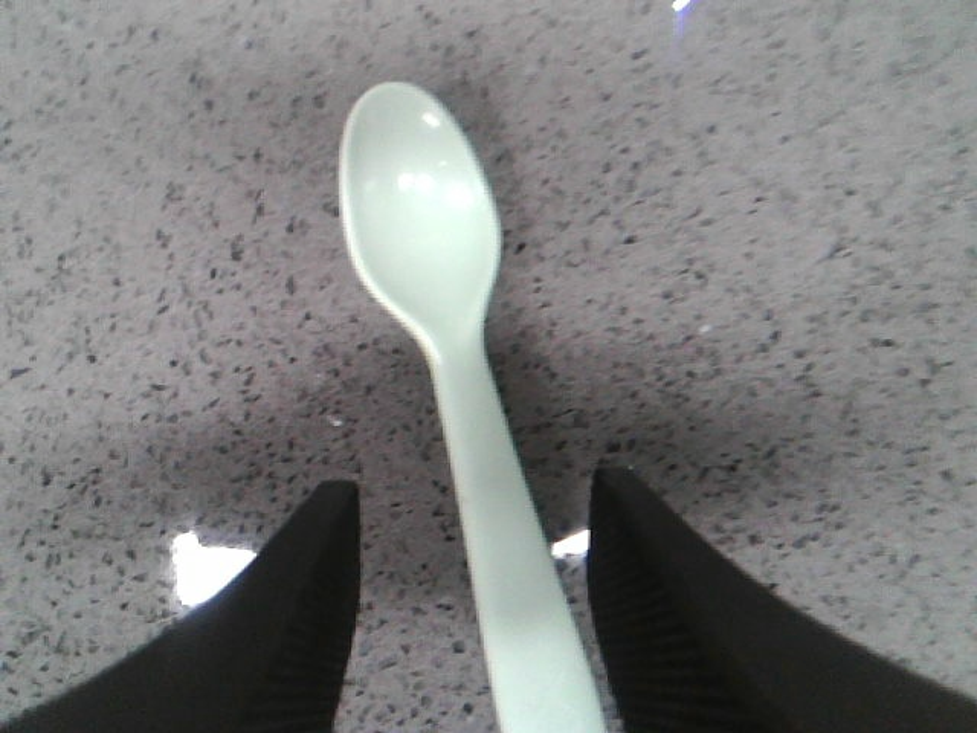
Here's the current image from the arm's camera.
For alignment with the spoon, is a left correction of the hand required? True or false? true
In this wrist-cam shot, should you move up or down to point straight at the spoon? up
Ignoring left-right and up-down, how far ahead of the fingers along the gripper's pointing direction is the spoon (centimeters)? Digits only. 5.9
